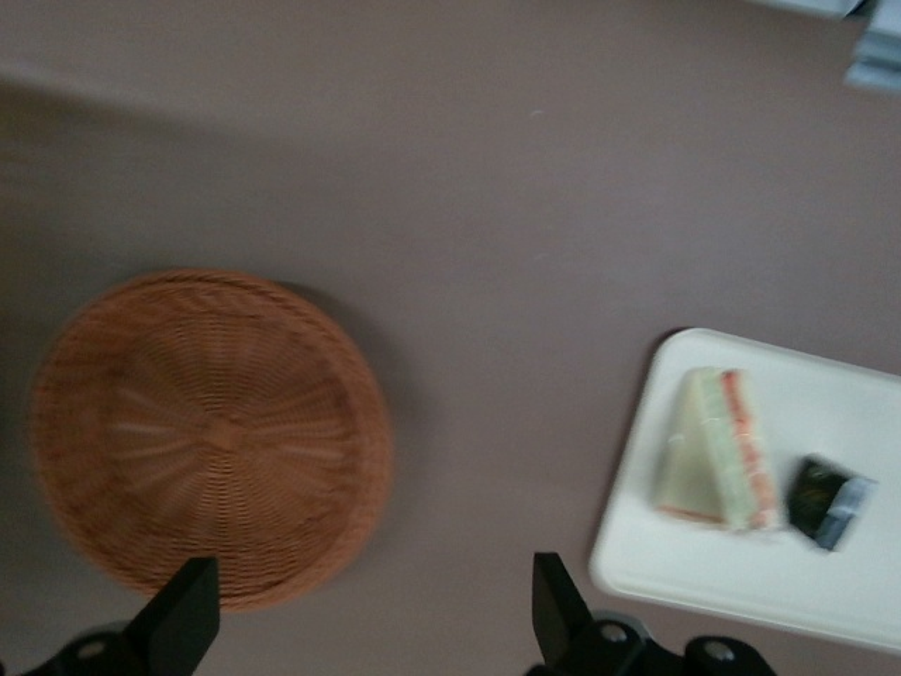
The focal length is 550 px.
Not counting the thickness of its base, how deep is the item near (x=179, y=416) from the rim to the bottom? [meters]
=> 0.045
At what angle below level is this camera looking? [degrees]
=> 82
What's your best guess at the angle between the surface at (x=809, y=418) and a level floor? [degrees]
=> 0
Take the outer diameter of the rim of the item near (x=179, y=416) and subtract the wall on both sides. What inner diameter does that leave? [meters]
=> 0.272
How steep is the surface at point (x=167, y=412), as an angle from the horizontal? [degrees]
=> 2
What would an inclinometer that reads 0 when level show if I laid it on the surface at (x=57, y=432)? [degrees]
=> 55
